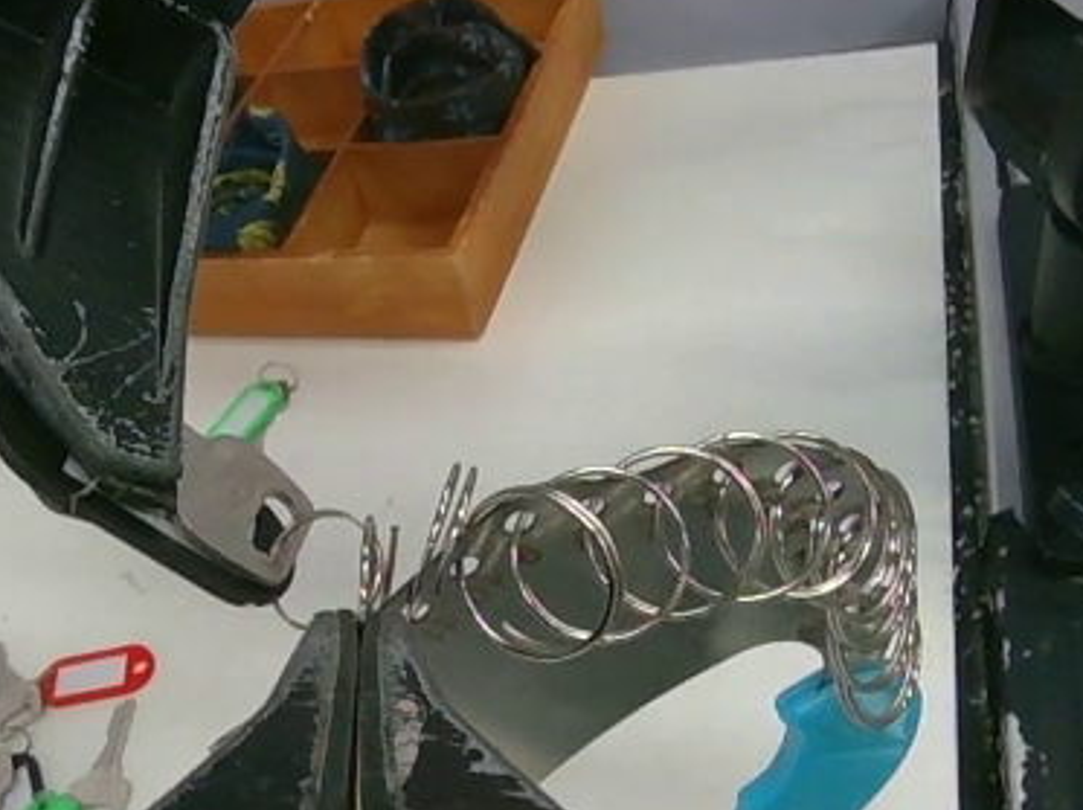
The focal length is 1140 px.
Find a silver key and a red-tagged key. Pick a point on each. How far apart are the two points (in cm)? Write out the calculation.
Silver key: at (105, 794), depth ~ 40.3 cm
Red-tagged key: at (117, 672), depth ~ 44.2 cm
Gap across the image ~ 3.7 cm
Depth gap = 44.2 - 40.3 = 3.9 cm
Distance = sqrt(gap across the image**2 + depth gap**2) = sqrt(3.7**2 + 3.9**2) = 5.4 cm
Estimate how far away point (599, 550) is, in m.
0.144
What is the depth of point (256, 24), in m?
0.717
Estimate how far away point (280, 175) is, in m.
0.524
